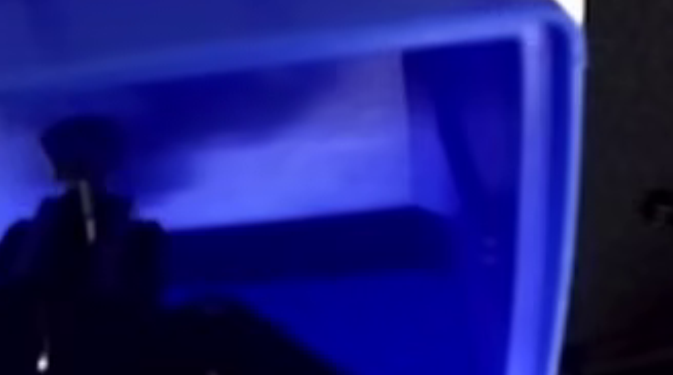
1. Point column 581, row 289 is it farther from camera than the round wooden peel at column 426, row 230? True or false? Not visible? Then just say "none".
none
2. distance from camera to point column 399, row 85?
approx. 18.0 cm
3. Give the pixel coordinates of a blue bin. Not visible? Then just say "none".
column 163, row 11
